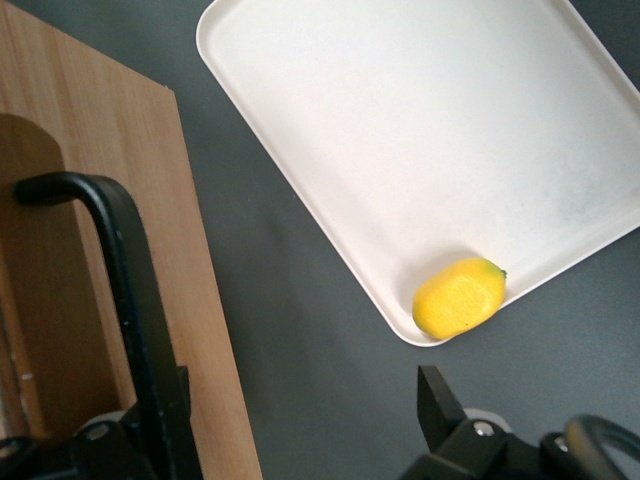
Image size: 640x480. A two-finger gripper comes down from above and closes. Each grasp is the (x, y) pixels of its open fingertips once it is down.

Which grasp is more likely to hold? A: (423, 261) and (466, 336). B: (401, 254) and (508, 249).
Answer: A

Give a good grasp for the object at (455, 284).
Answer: [[403, 294], [509, 291]]

